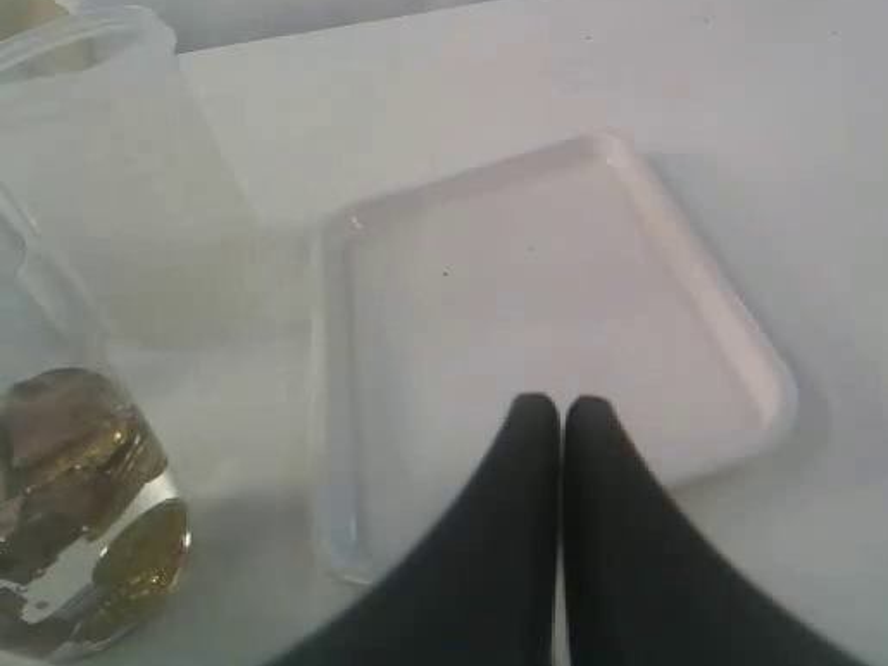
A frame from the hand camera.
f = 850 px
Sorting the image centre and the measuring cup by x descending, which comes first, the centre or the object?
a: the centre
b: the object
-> a: the centre
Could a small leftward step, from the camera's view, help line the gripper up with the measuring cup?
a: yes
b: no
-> a: yes
